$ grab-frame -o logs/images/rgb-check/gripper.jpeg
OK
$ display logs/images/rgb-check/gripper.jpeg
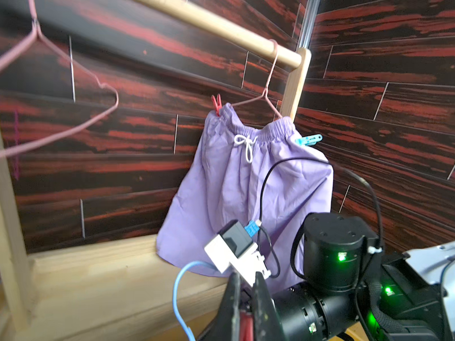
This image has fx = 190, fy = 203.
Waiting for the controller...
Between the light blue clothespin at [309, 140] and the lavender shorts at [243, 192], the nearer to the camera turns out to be the light blue clothespin.
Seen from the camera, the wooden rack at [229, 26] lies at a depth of 0.345 meters.
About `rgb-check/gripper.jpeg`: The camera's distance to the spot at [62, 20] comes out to 0.380 meters.
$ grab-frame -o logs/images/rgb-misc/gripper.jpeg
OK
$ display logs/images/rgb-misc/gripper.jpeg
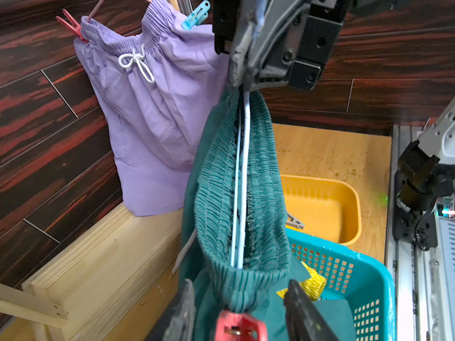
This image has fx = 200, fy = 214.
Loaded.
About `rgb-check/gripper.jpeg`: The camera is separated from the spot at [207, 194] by 0.568 meters.
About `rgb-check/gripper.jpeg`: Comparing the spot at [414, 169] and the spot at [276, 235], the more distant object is the spot at [414, 169].
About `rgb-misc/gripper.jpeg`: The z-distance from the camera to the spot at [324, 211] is 0.477 meters.
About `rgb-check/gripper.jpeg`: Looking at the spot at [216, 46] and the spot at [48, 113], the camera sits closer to the spot at [48, 113].
